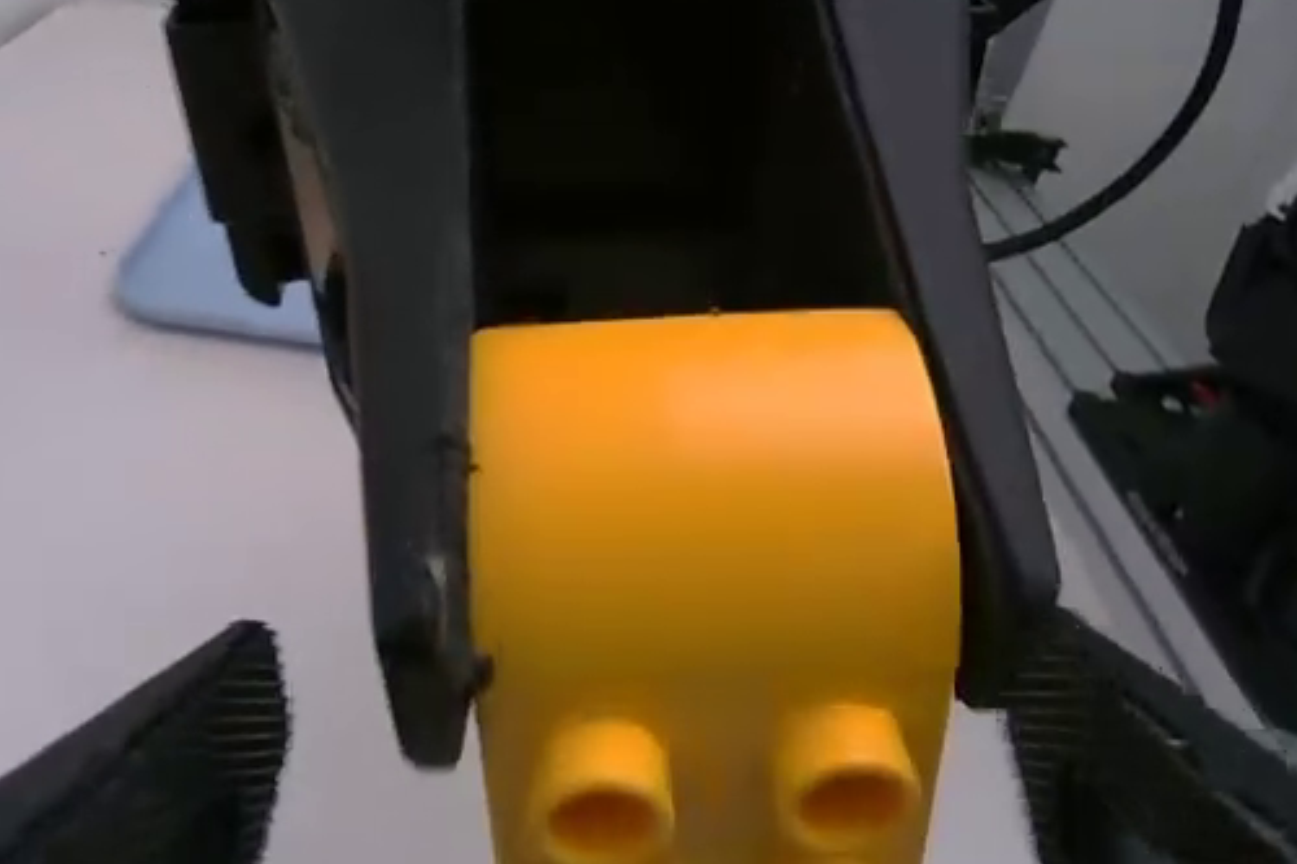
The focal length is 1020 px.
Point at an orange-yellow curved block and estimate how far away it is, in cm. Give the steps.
Position in the image: (712, 502)
Endpoints: (473, 613), (958, 613)
Span in pixels = 958 - 473 = 485 px
Physical span ~ 3.1 cm
Depth = focal length * physical span / span in pixels = 1020 * 3.1 / 485 = 6.5 cm
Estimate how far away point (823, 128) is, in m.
0.09
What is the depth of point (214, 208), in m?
0.14
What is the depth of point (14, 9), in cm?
74.9
